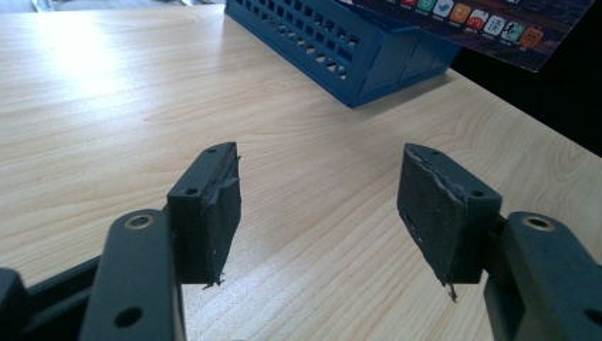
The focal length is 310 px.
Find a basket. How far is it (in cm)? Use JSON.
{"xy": [364, 60], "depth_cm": 31.6}
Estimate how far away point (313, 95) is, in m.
0.349
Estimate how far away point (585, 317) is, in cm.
4.7
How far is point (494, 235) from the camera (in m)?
0.073
